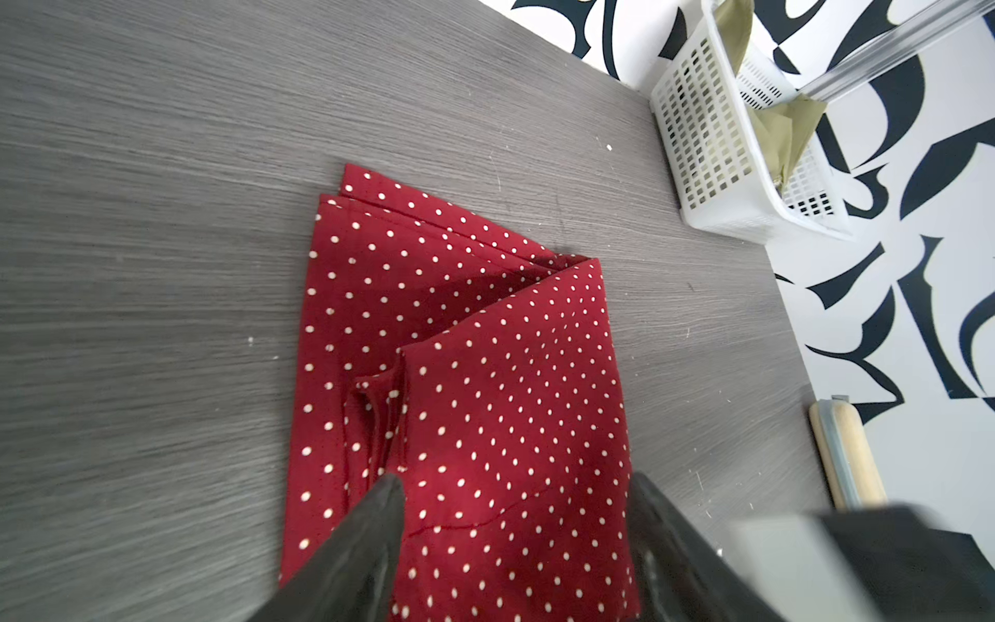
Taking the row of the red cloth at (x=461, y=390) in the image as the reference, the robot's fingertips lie below it.
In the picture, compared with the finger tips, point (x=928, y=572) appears lower.
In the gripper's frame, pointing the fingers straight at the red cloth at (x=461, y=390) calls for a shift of 2.3 cm left and 3.7 cm down.
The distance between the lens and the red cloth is 18.7 cm.
